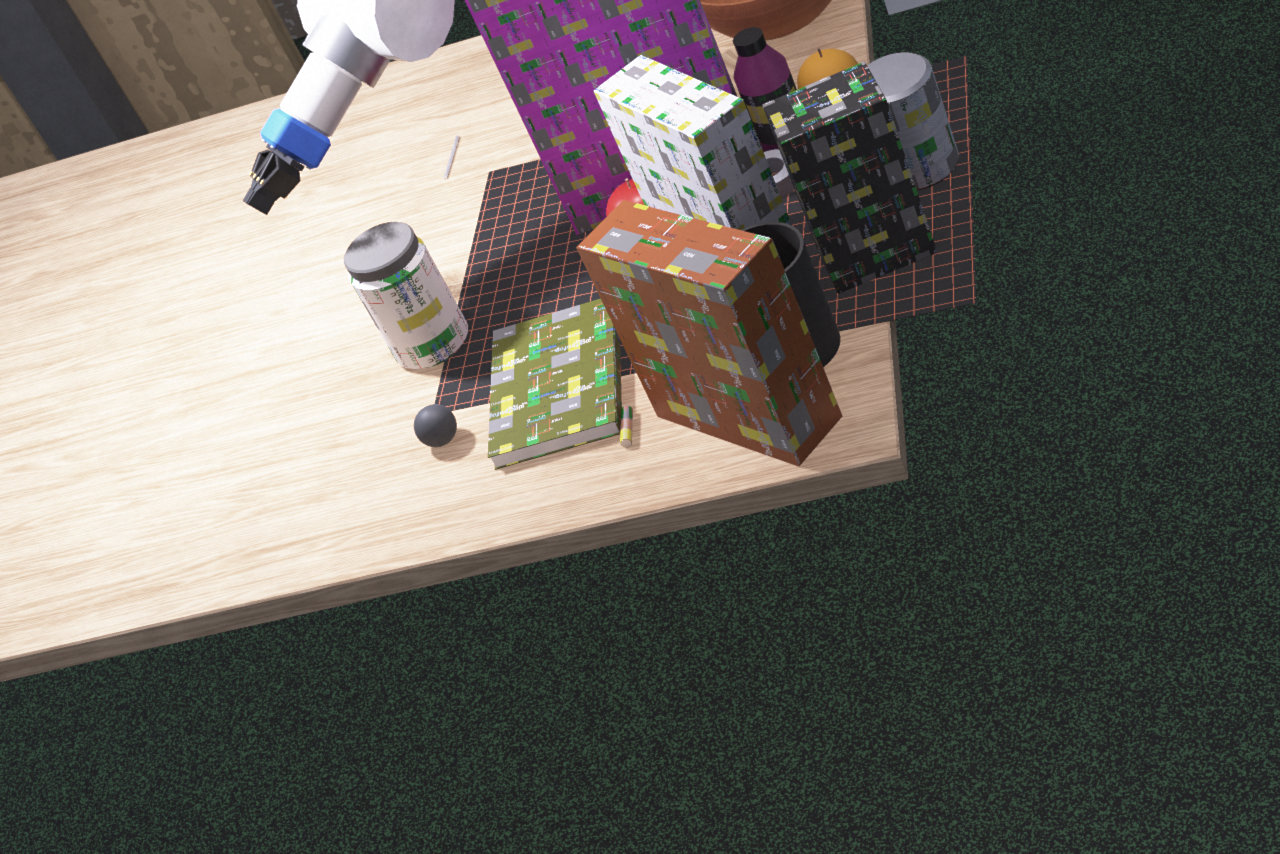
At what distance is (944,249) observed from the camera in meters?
1.862

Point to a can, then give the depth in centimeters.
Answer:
[917,116], 187.9 centimeters

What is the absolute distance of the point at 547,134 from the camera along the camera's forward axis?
1998 mm

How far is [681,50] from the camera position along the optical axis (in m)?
1.952

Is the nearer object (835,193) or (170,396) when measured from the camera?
(835,193)

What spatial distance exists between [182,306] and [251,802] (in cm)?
86.6

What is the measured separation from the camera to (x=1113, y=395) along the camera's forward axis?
2.803m

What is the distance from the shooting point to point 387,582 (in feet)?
5.983

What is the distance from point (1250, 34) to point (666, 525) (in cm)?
190.2

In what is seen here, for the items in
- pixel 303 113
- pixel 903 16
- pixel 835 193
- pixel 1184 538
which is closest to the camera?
pixel 835 193

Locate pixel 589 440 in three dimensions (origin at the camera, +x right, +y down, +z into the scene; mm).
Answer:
(-45, 12, 1843)

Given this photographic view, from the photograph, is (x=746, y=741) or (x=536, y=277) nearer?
(x=536, y=277)

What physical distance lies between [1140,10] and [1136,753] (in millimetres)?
1496

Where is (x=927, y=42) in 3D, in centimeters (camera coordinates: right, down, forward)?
(49.3, -66.0, 355.8)

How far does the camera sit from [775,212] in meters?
1.831

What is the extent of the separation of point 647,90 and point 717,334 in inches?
11.05

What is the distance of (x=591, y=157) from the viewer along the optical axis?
201.9 cm

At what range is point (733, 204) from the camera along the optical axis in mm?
1798

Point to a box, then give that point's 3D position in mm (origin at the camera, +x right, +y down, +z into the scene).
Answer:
(690, 146), at (43, -238, 1760)
